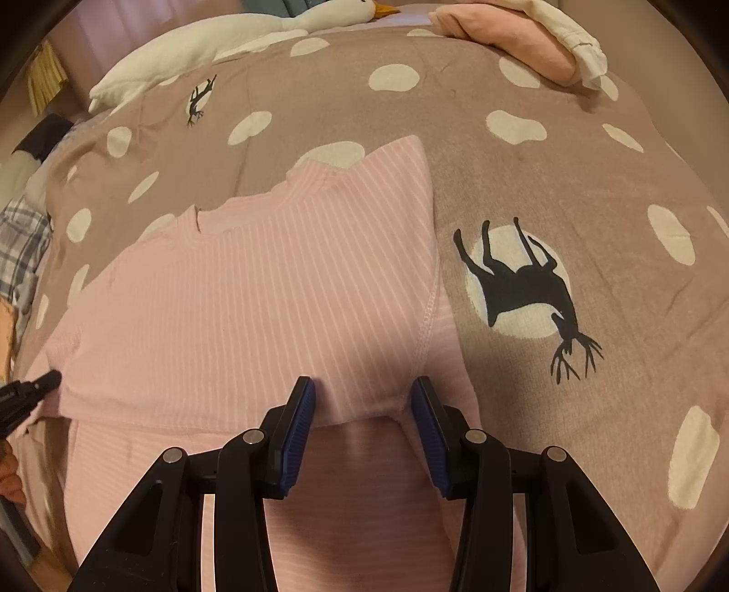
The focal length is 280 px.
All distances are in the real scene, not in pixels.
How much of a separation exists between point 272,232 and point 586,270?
0.207 meters

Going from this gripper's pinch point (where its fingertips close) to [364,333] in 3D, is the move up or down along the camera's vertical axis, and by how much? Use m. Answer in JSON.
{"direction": "up", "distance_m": 0.027}

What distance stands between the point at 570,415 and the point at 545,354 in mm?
34

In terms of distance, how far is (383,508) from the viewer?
3.90 inches

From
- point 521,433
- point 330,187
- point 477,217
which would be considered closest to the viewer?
point 521,433

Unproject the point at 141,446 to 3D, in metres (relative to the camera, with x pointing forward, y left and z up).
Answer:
(0.127, 0.146, -0.088)

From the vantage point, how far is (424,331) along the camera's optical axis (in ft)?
0.423

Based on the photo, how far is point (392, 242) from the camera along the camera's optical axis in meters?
0.140

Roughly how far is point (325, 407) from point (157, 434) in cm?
11.7

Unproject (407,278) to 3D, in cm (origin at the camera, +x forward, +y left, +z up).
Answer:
(13.2, -2.1, 1.7)

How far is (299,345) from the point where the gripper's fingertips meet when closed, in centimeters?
3.9

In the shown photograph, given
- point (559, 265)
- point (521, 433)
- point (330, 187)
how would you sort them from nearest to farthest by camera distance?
point (521, 433) → point (559, 265) → point (330, 187)

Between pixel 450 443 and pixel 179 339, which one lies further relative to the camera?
pixel 179 339

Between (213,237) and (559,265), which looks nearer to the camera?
(559,265)

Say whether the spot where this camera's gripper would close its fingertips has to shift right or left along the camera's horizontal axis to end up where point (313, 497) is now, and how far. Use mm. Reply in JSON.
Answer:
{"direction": "left", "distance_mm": 23}

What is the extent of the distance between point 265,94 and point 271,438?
430mm

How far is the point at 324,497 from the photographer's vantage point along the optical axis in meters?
0.105

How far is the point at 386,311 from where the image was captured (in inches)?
5.11

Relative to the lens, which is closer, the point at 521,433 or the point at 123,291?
the point at 521,433

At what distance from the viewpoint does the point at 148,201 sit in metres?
0.278

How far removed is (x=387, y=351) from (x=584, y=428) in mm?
107

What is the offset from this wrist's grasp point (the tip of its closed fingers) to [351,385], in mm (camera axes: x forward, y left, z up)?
(-8, 6, 5)

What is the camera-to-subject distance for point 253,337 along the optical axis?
142 millimetres

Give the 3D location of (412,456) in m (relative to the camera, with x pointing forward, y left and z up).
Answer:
(0.107, -0.020, -0.060)

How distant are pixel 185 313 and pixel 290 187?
0.125m

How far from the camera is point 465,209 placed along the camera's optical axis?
0.165m

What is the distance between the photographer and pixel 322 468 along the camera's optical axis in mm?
111
